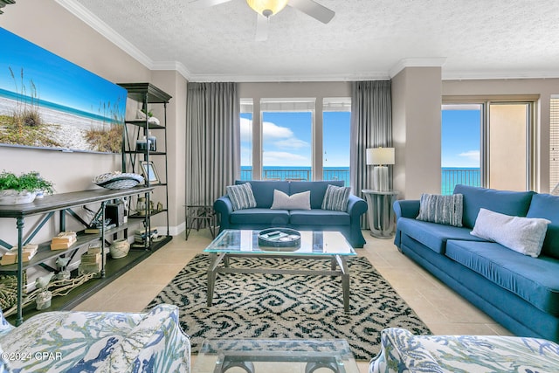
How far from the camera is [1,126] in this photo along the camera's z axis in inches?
74.4

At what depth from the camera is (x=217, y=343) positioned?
117cm

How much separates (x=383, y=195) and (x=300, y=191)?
132 centimetres

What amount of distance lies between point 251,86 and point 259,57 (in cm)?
88

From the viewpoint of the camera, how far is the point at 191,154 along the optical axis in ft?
15.6

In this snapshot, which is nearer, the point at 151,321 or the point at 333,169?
the point at 151,321

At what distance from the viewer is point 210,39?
3.44 meters

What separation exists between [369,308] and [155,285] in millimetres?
1910

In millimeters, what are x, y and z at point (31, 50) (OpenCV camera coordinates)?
(-1956, -1073, 2057)

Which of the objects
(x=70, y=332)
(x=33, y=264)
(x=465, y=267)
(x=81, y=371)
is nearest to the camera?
(x=81, y=371)

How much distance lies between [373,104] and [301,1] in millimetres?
2980

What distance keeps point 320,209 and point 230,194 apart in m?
1.43

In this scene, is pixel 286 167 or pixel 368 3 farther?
pixel 286 167

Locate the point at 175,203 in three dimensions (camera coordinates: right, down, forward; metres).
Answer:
(-1.72, 0.27, 4.30)

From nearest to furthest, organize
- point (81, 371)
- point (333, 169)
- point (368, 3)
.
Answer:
point (81, 371)
point (368, 3)
point (333, 169)

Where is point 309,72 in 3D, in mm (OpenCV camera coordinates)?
(524, -1988, 4539)

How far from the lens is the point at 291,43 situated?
352 centimetres

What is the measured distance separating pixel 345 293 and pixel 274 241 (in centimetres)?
71

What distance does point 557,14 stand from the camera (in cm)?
288

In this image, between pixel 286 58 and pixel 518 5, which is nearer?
pixel 518 5

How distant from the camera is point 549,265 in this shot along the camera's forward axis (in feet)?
5.75

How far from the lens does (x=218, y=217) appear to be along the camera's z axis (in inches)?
159

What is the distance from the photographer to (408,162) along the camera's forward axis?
415 centimetres
